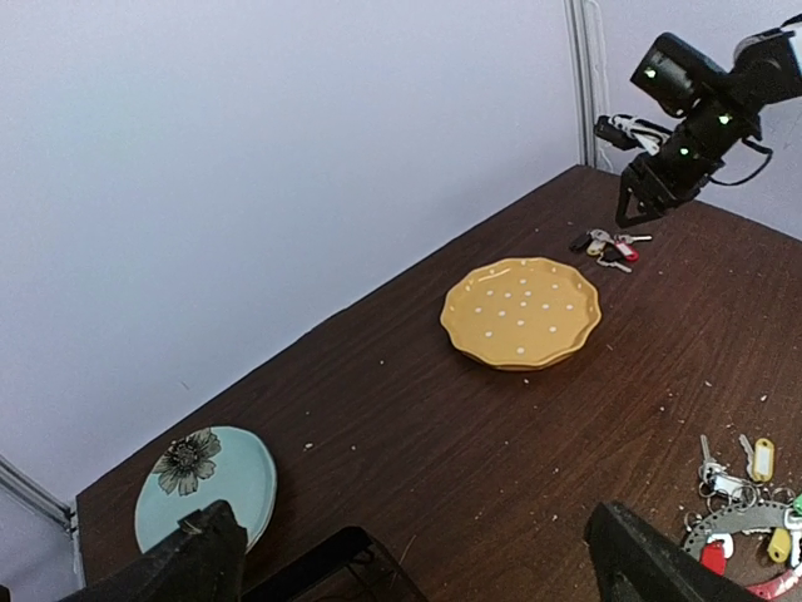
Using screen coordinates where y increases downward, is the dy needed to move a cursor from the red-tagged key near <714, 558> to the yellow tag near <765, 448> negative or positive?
Negative
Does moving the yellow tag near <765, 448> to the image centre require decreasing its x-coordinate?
Yes
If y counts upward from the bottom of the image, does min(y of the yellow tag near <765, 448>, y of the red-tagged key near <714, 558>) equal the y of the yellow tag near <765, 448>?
No
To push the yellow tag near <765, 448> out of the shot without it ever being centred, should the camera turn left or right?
Left
